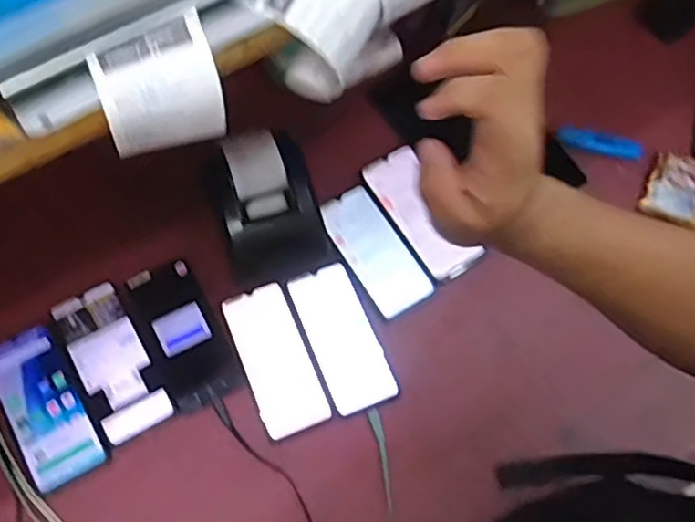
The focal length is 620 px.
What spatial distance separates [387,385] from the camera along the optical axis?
672 millimetres

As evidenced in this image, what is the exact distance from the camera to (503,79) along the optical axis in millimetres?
311

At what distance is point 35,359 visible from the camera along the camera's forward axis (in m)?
0.64

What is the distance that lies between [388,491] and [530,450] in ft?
0.52

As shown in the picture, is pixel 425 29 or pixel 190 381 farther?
pixel 425 29

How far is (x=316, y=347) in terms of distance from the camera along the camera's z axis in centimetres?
67.9

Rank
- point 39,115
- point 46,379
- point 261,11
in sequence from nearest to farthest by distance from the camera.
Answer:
1. point 39,115
2. point 261,11
3. point 46,379

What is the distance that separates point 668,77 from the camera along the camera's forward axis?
859 mm

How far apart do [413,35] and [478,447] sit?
1.651ft

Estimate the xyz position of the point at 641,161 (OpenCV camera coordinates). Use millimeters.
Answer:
(367, -125, 805)

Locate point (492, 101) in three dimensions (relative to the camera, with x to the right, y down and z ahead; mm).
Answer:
(71, -78, 312)

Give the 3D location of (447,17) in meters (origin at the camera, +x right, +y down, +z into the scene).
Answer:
(0.121, -0.297, 0.775)

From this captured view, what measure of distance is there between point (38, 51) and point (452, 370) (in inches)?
20.88

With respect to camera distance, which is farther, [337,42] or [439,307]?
[439,307]

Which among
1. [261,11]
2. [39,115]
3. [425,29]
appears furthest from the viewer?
[425,29]

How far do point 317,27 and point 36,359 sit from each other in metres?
0.51

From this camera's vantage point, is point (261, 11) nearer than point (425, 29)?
Yes

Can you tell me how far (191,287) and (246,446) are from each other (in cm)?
18.6

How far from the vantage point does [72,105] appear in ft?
0.91

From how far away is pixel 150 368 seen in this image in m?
0.65

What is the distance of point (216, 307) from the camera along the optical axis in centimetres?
68.2

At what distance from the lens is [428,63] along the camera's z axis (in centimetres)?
32.9

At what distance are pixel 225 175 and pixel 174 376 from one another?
0.729ft
